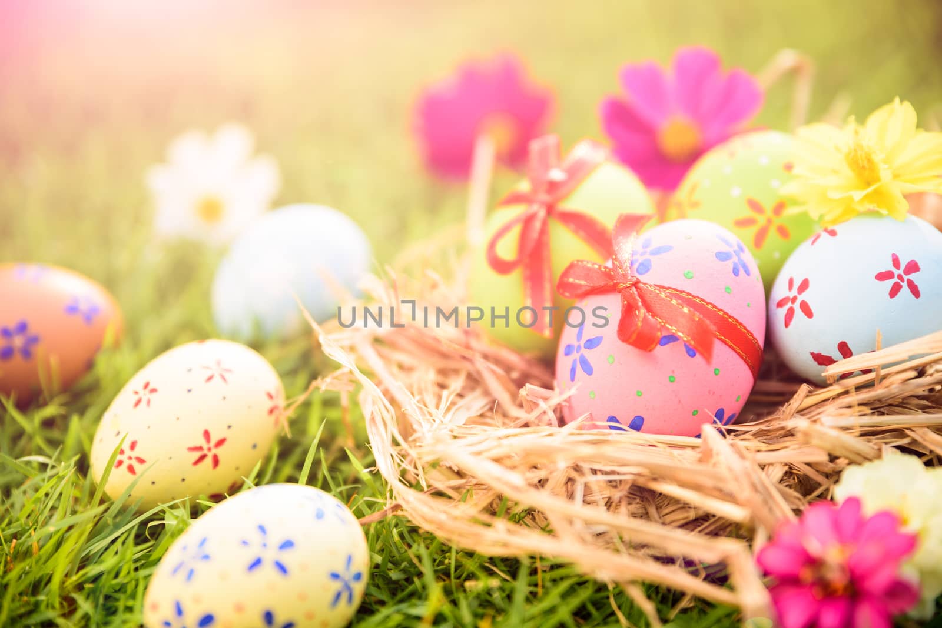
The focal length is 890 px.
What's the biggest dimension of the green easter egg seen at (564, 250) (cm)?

6.1 cm

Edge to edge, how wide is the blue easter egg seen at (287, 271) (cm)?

3.9 cm

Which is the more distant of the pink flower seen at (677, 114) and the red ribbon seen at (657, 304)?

The pink flower

